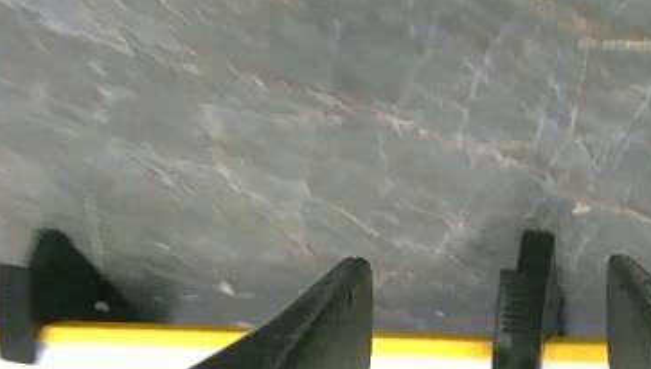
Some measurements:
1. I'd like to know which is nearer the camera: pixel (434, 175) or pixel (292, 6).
That would be pixel (292, 6).
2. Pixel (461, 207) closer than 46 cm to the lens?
Yep.
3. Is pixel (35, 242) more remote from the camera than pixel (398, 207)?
Yep.
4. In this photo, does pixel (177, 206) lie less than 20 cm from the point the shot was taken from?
Nope.
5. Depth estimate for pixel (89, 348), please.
The depth is 26.1 cm.
